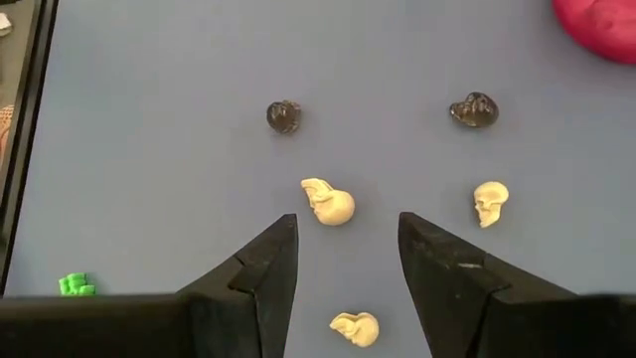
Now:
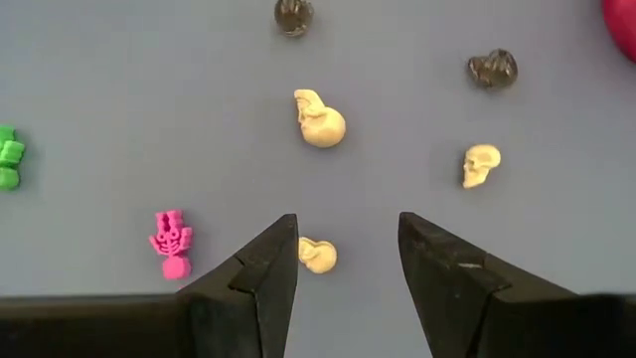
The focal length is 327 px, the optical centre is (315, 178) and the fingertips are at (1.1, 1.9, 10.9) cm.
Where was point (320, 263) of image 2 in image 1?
[363, 336]
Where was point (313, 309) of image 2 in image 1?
out of view
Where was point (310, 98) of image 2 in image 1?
[316, 186]
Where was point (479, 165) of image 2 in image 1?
[489, 204]
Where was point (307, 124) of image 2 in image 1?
[318, 209]
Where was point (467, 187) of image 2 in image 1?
[484, 227]
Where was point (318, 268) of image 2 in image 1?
[362, 341]
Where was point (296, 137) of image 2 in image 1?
[312, 221]
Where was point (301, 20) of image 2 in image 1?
[293, 118]
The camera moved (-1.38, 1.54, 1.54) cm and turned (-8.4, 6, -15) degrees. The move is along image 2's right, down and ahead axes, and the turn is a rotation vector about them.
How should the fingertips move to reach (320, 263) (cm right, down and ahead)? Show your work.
Match in image 1: (363, 336)
Lens distortion: small
Without the rotation = (363, 336) rotated by (8.4, -6, 15) degrees = (293, 283)
Shift in x = 293 − 320 = -27 px
Pixels from centre = 293 − 315 = -22 px
Depth = (focal length × move right − pixels from centre × move ahead) ÷ shift = (327 × (-1.38) − (-22) × 1.54) ÷ (-27) = (-451.26 − (-33.88)) ÷ (-27) = -417.38 ÷ (-27) = 15.5 cm
Right of the camera = (x − centre x) × depth ÷ focal length = (320 − 315) × 15.5 ÷ 327 = 0.2 cm
Down from the camera = (y − centre y) × depth ÷ focal length = (263 − 178) × 15.5 ÷ 327 = 4.0 cm
Offset = (right, down, depth) − fingertips = (0.2, 4.0, 15.5) − (1.1, 1.9, 10.9) = (-0.9, 2.1, 4.6) cm
Between the fingers? no
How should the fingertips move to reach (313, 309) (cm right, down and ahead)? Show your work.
Match in image 1: out of view, so can't triangulate
Estimated depth ≈ 16.5 cm
Right of the camera = (x − centre x) × depth ÷ focal length = (313 − 315) × 16.5 ÷ 327 = -0.1 cm
Down from the camera = (y − centre y) × depth ÷ focal length = (309 − 178) × 16.5 ÷ 327 = 6.6 cm
Offset = (right, down, depth) − fingertips = (-0.1, 6.6, 16.5) − (1.1, 1.9, 10.9) = (-1.2, 4.7, 5.6) cm
Between the fingers? no
